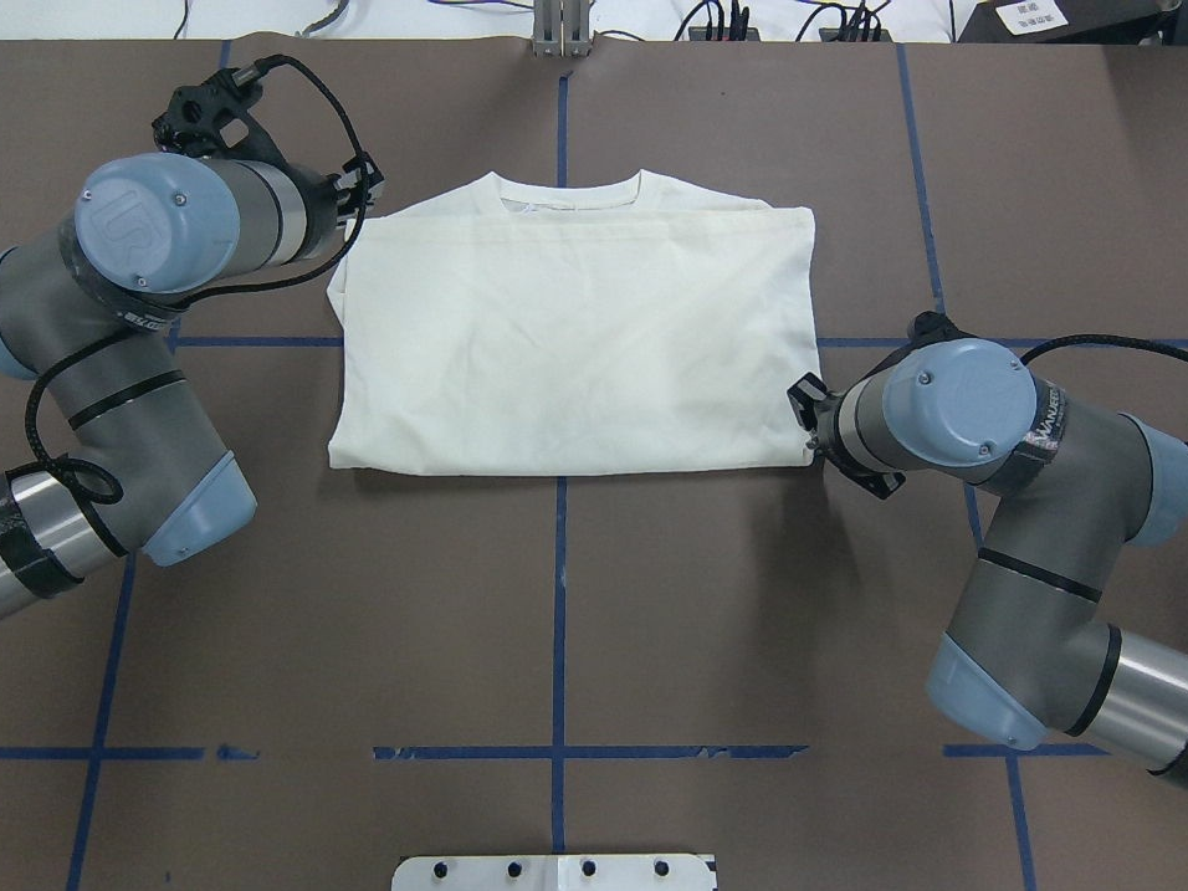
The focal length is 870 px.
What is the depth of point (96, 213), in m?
0.482
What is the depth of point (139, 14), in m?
1.197
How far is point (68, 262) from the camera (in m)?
0.513
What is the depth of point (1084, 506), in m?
0.528
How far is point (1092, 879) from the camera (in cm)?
73.1
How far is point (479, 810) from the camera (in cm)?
74.1
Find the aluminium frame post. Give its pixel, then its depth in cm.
(561, 27), 99.3 cm
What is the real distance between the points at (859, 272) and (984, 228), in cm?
15.4
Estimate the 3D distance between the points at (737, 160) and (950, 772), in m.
0.664
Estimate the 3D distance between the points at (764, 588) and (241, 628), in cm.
48.3
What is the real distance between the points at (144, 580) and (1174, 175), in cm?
117.3
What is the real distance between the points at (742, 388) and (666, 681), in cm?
29.1
